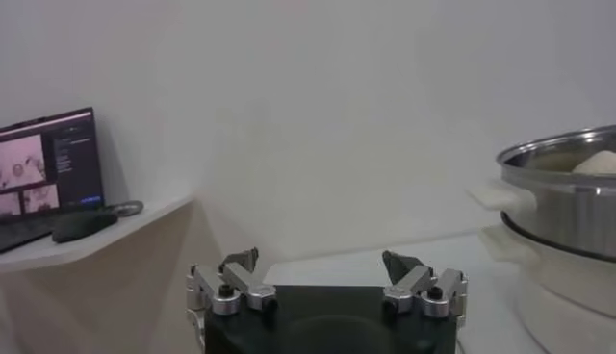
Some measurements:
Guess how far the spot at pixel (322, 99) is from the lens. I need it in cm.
approx. 70.6 centimetres
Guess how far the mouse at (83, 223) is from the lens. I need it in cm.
approx. 53.1 centimetres
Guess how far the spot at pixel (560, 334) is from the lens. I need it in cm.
approx. 32.5 centimetres
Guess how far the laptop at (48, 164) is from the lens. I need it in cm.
approx. 79.8 centimetres
